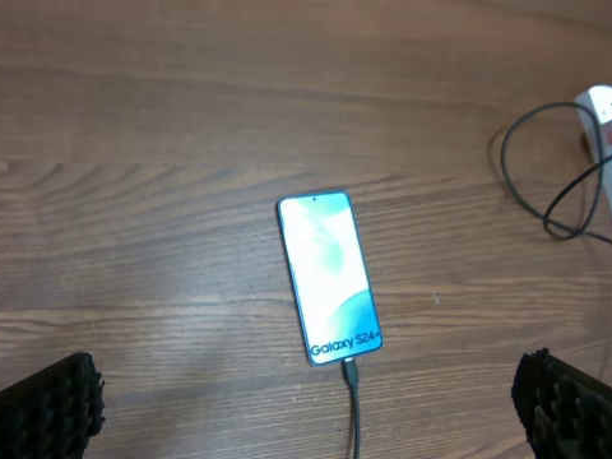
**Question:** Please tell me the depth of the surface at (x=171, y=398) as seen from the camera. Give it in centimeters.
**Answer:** Looks like 33 centimeters.

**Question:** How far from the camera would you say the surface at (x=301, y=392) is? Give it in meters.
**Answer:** 0.37 meters.

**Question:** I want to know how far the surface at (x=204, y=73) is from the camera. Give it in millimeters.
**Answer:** Around 405 millimeters.

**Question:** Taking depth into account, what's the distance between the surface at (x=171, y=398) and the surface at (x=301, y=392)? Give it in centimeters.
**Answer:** Close to 11 centimeters.

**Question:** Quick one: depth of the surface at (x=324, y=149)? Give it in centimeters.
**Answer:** The surface at (x=324, y=149) sits about 43 centimeters away.

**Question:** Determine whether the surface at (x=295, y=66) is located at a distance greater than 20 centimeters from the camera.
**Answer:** Yes.

